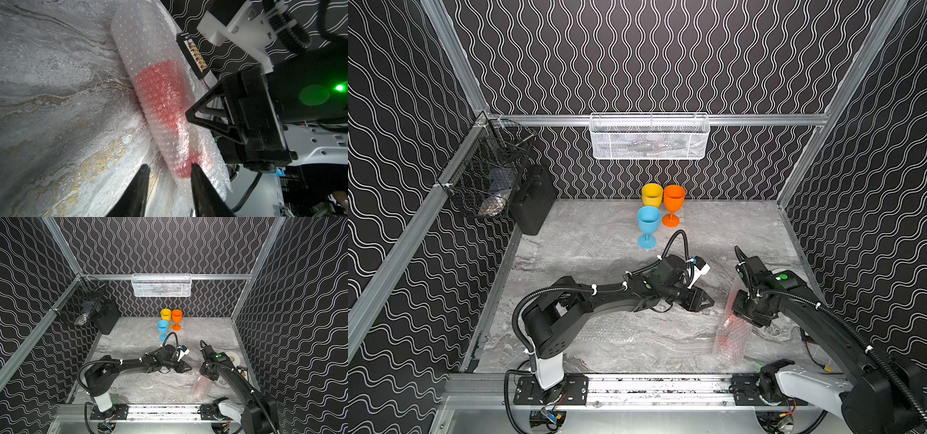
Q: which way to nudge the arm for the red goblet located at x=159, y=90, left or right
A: Left
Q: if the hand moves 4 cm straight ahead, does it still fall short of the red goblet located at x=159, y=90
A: Yes
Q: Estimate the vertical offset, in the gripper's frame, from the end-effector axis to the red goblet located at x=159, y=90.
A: Up 2.5 cm
